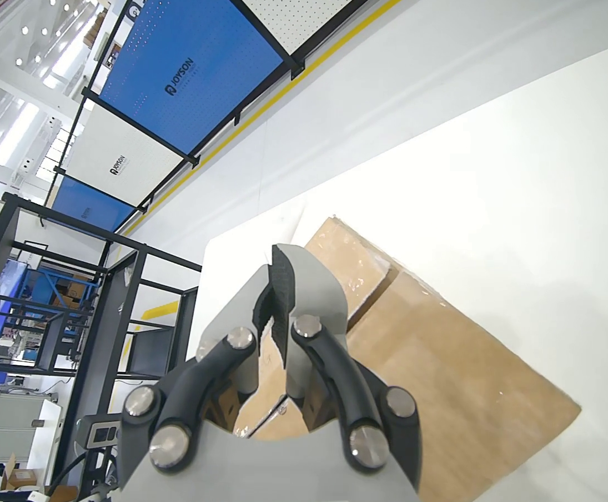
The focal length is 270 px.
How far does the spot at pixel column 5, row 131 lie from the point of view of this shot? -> 323.6 centimetres
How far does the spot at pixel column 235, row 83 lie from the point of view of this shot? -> 202.3 centimetres
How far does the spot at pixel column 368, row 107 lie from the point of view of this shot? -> 138.1 centimetres
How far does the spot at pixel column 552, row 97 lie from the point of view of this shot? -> 34.2 centimetres
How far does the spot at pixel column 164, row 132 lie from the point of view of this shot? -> 234.5 centimetres
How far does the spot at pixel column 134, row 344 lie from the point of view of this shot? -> 175.8 centimetres
